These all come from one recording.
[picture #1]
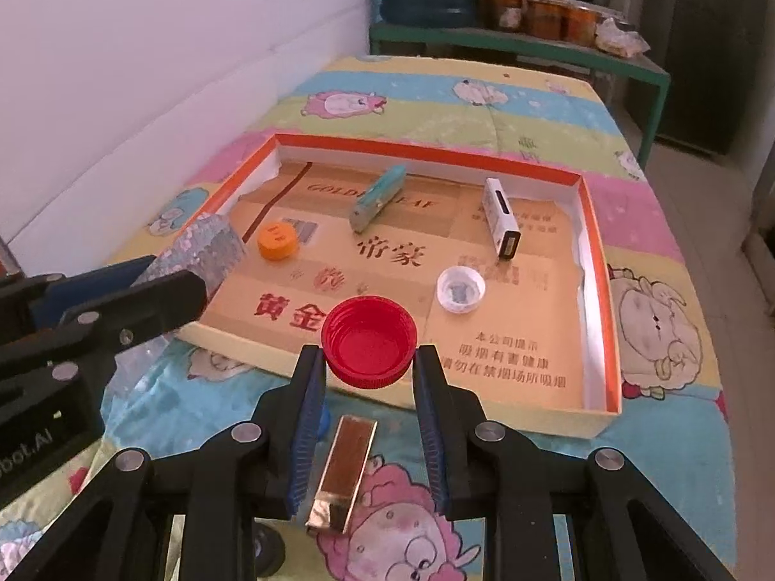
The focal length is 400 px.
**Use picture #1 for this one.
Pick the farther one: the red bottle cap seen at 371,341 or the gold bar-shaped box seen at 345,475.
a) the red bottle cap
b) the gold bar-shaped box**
b

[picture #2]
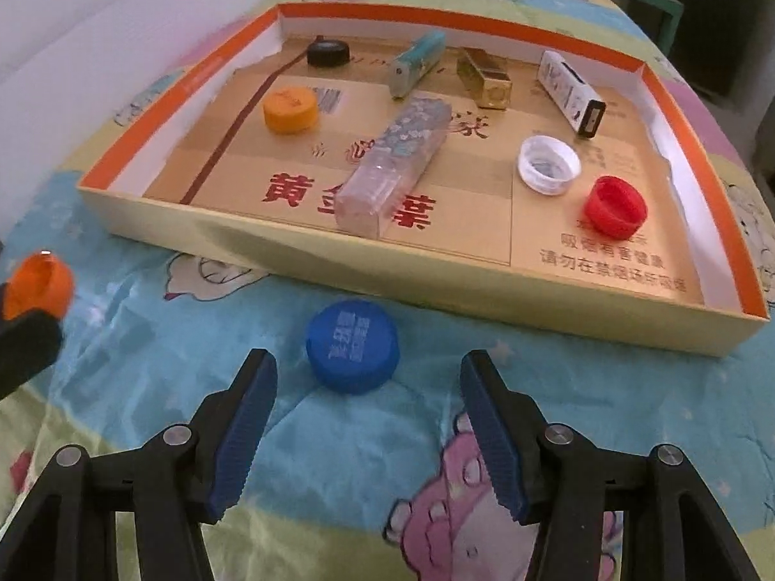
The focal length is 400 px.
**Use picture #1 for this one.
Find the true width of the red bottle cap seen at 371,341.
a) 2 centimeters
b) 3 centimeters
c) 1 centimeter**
b

